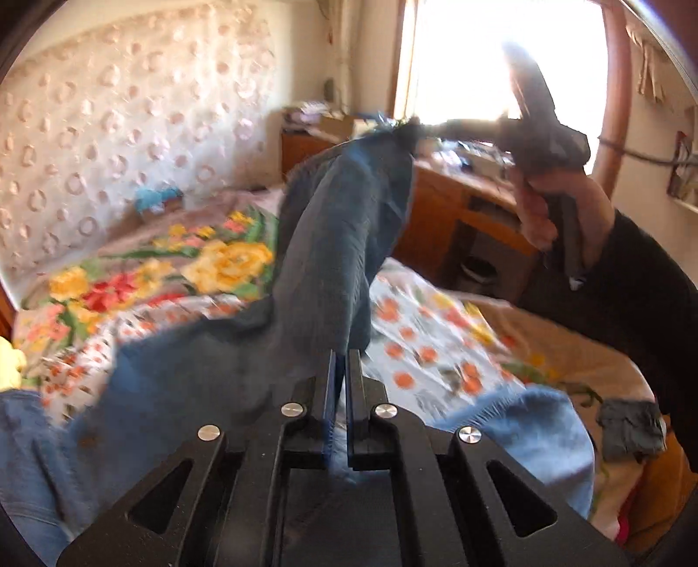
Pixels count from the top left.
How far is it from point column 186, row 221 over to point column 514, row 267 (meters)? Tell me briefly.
Around 1.704 m.
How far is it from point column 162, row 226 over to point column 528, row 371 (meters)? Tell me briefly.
Around 1.418 m.
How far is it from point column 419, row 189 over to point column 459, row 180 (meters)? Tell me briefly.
Around 0.226 m.
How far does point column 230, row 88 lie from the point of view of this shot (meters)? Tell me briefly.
Maybe 1.289 m.
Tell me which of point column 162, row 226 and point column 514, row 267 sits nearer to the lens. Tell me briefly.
point column 162, row 226
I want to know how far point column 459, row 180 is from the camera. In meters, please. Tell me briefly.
Roughly 1.070 m from the viewpoint.
